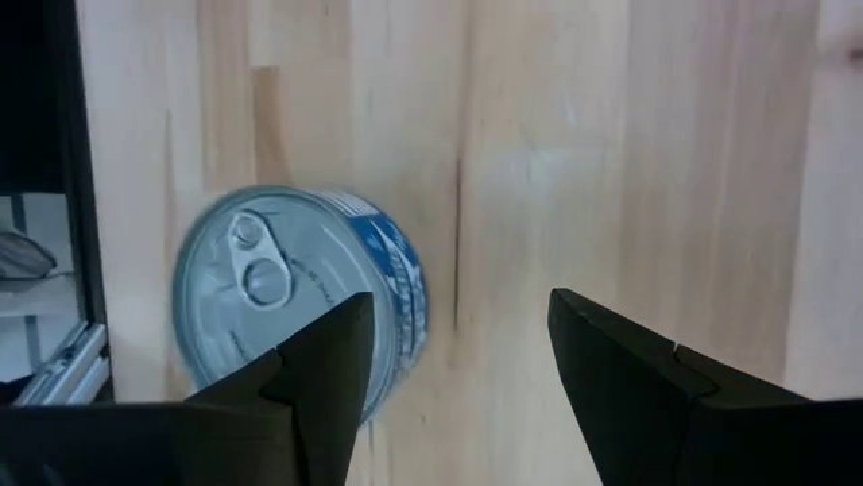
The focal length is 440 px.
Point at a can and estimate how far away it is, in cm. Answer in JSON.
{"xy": [289, 249], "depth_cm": 13.6}
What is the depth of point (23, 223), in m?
0.226
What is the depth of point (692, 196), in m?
0.123
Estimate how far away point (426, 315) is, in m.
0.153
